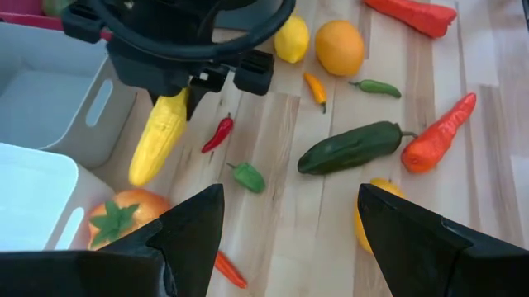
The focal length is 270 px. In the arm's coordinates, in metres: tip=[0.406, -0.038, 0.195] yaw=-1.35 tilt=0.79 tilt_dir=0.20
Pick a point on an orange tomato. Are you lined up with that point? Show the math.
Orange tomato: pixel (124, 222)
Going straight down, the gripper lands at: (275, 247)
Gap right in the image ≈ -0.137 m
Gap up in the image ≈ 0.015 m
Image right, in the arm's axes = (cos(yaw), sin(yaw)) = (cos(-1.35), sin(-1.35)) = (0.219, -0.976)
Image up, in the arm's axes = (-sin(yaw), cos(yaw)) = (0.976, 0.219)
Move = gap right × image right + gap up × image up = -0.137 × (0.219, -0.976) + 0.015 × (0.976, 0.219) = (-0.015, 0.137) m
Target = tip + move = (0.406, -0.038) + (-0.015, 0.137) = (0.391, 0.099) m
Distance to move = √((-0.015)² + 0.137²) = 0.138 m
Lined up (within 0.02 m)? 0.138 ≥ 0.02, so no
